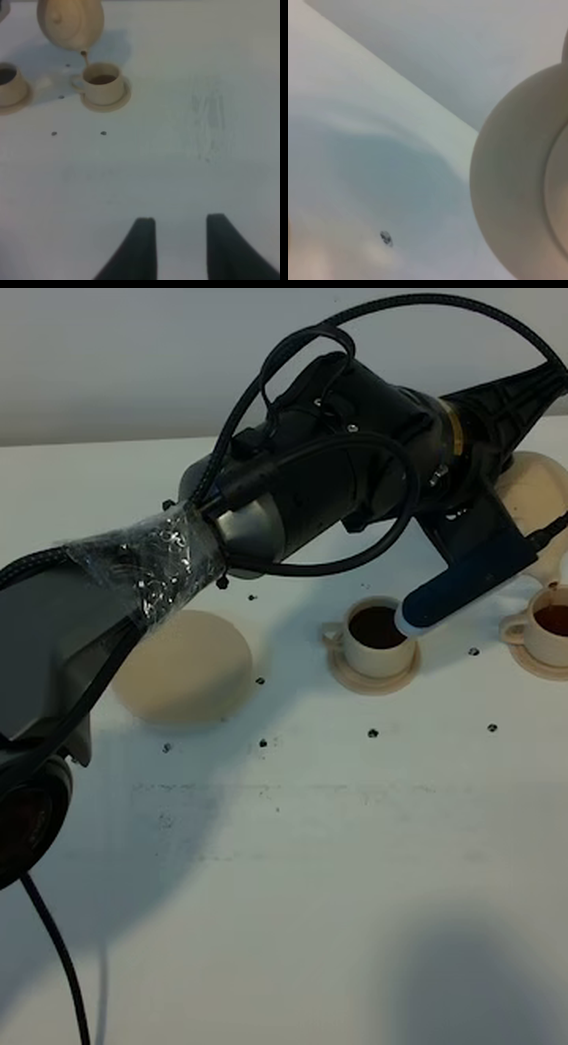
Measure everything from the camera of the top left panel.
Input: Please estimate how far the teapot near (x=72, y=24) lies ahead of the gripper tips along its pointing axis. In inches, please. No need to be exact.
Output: 14 inches.
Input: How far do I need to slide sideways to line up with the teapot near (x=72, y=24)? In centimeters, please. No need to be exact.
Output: Left: 11 centimeters.
